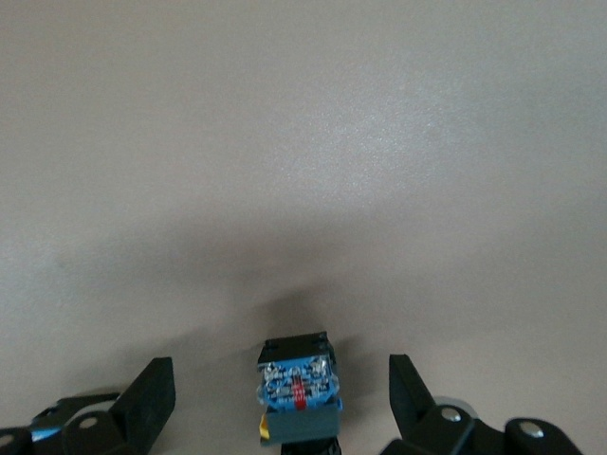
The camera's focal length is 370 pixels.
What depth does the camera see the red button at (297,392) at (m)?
0.163 m
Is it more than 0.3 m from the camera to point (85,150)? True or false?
False
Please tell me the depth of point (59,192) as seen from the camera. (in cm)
18.4 cm
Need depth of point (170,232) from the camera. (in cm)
18.5 cm
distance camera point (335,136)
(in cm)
18.0 cm
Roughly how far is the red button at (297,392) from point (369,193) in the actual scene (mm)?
99 mm
